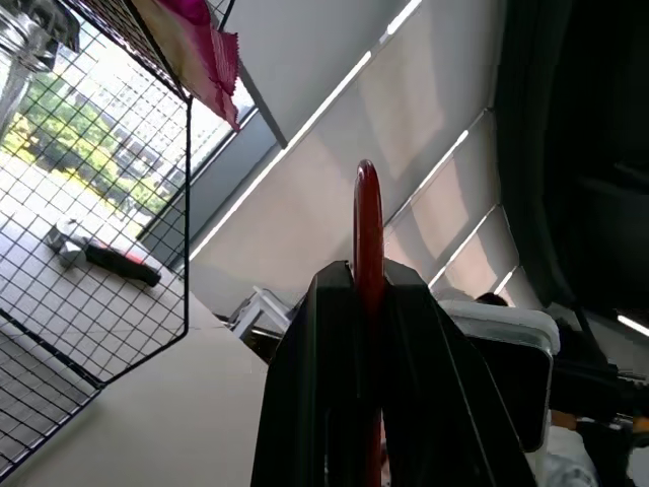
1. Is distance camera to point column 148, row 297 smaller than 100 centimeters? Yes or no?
yes
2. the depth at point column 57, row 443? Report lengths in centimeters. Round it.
about 23 centimeters
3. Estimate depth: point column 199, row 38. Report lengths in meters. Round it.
about 0.16 meters
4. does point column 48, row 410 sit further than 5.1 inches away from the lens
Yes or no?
yes
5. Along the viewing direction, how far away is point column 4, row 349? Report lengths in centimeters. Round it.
about 26 centimeters
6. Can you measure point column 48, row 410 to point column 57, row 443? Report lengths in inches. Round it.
about 1 inch
